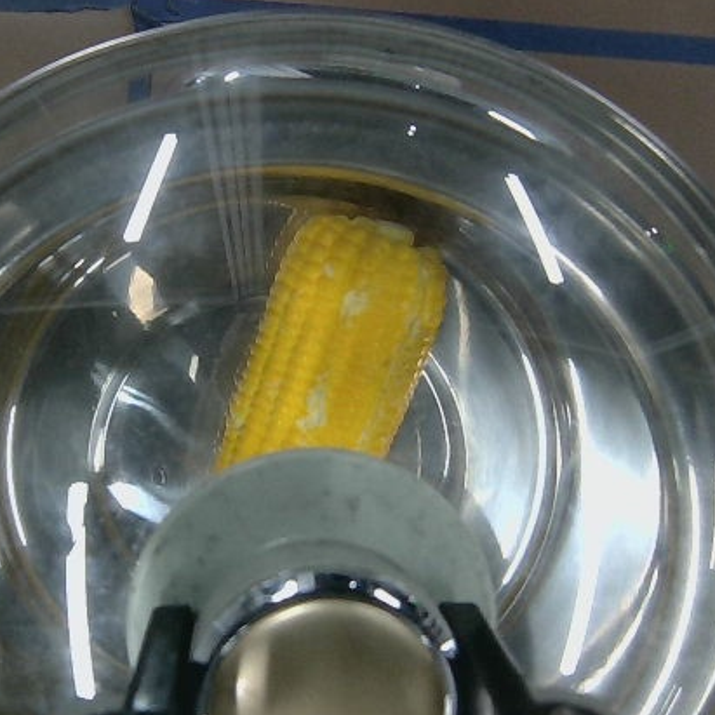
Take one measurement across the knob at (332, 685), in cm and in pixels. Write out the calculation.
Actual size ≈ 3.9 cm
Opposite edges: (211, 685), (451, 685)
Size in pixels = 451 − 211 = 240 px
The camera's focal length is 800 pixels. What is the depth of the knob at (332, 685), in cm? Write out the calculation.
Distance from the camera = focal length × actual size ÷ size in pixels = 800 × 3.9 ÷ 240 = 13.0 cm
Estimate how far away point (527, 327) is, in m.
0.247
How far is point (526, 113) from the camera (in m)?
0.185
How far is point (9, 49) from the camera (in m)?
0.300
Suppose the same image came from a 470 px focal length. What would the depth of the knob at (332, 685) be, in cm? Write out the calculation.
Distance from the camera = focal length × actual size ÷ size in pixels = 470 × 3.9 ÷ 240 = 7.6 cm
